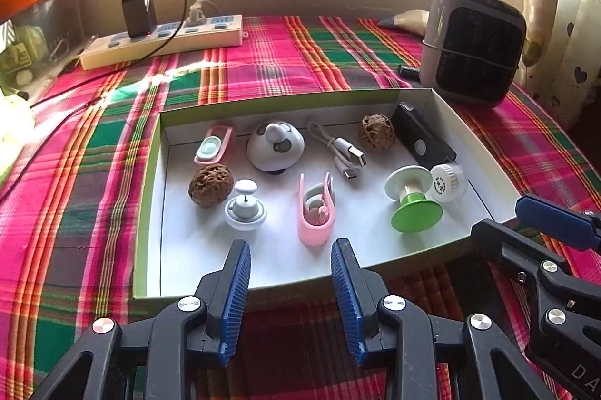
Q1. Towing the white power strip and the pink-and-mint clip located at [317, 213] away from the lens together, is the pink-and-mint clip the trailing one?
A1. yes

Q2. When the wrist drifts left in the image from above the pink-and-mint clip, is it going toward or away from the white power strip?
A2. toward

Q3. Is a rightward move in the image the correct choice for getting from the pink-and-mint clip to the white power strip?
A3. no

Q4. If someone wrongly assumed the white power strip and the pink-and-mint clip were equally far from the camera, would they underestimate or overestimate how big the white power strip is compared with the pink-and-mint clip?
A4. underestimate

